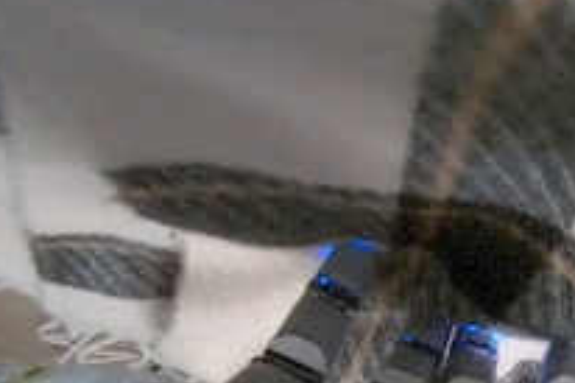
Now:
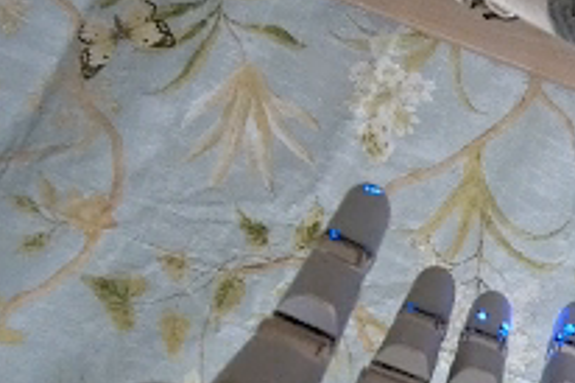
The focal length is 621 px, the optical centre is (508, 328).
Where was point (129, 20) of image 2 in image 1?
out of view
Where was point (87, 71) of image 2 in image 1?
out of view
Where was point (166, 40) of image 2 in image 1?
out of view
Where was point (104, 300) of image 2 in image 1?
out of view
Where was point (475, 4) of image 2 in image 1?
hidden
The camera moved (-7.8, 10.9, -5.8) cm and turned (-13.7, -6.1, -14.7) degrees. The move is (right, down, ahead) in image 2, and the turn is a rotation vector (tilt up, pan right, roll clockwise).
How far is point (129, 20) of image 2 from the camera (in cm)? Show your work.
Match in image 1: out of view, so can't triangulate
Depth by eye ≈ 53.0 cm
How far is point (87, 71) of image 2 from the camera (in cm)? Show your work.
Match in image 1: out of view, so can't triangulate
Depth by eye ≈ 52.9 cm
